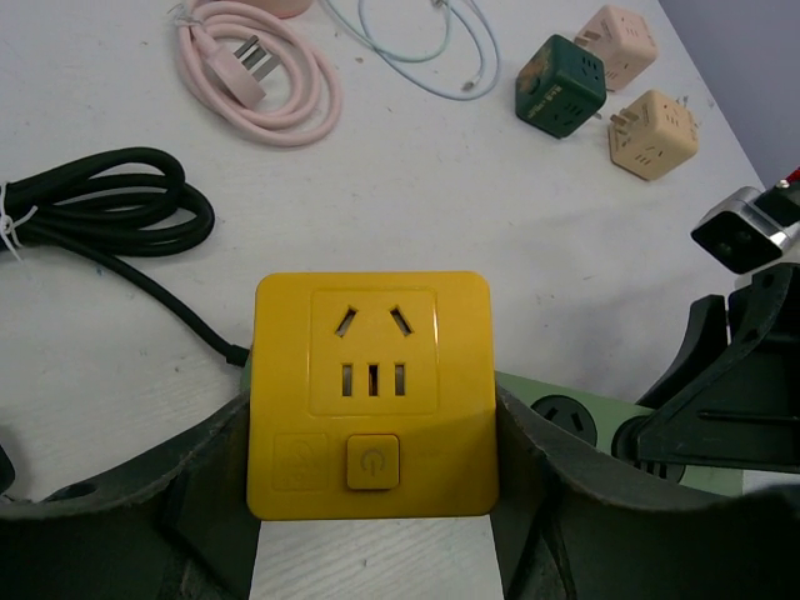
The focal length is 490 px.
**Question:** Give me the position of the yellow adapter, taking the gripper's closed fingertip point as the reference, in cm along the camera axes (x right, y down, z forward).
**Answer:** 0.0, -0.5, -3.4

